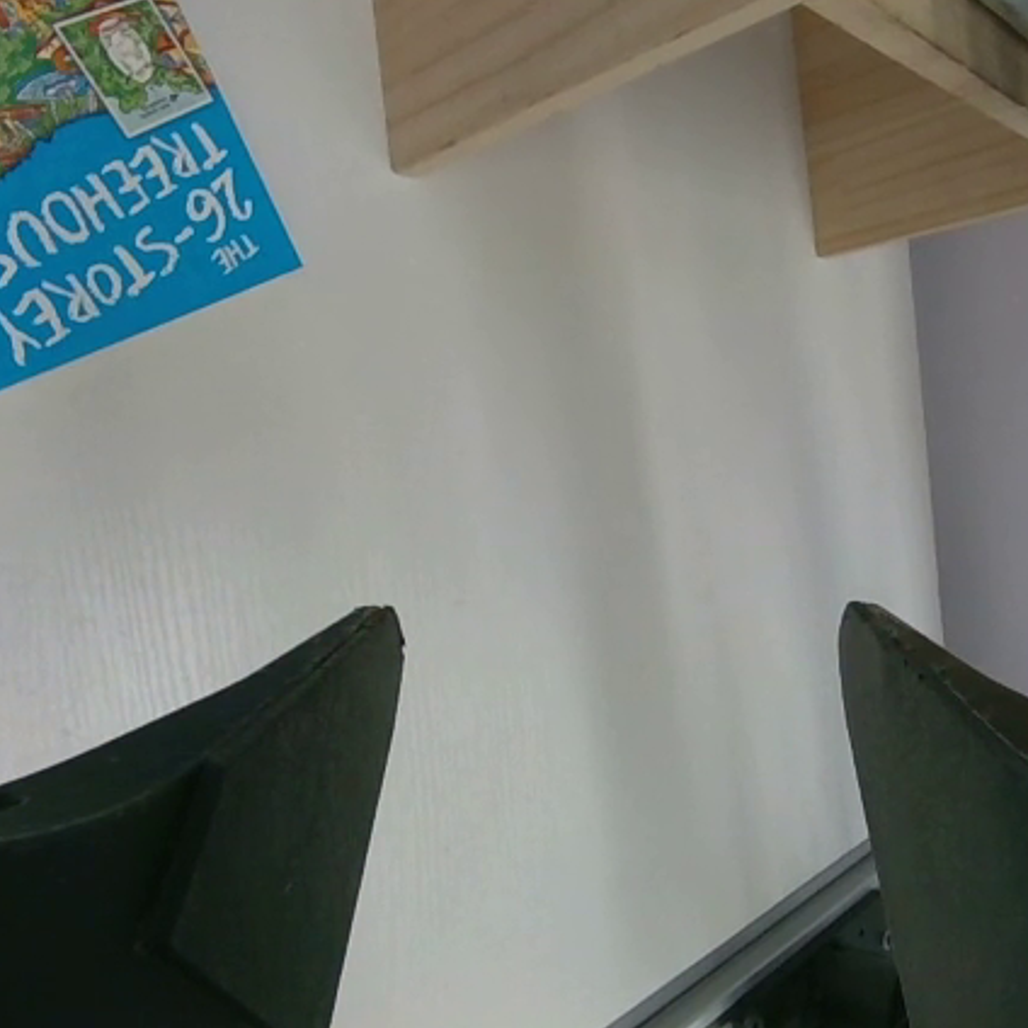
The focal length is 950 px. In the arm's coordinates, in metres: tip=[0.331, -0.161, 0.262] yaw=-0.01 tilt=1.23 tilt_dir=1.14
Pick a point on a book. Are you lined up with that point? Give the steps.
Book: pixel (42, 168)
Spot straight below the gripper: (64, 649)
Error right in the picture ≈ -0.029 m
Error up in the picture ≈ 0.150 m
Picture right, in the arm's axes = (cos(yaw), sin(yaw)) = (cos(-0.01), sin(-0.01)) = (1.000, -0.010)
Picture up, in the arm's axes = (-sin(yaw), cos(yaw)) = (0.010, 1.000)
Move = error right × picture right + error up × picture up = -0.029 × (1.000, -0.010) + 0.150 × (0.010, 1.000) = (-0.028, 0.150) m
Goal = tip + move = (0.331, -0.161) + (-0.028, 0.150) = (0.303, -0.011) m
Length of the move = √((-0.028)² + 0.150²) = 0.153 m
Lined up (within 0.02 m)? 0.153 ≥ 0.02, so no
